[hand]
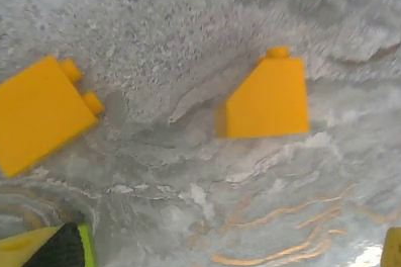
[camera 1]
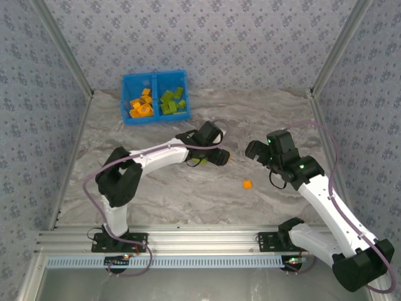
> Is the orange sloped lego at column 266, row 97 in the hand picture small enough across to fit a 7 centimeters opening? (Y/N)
Y
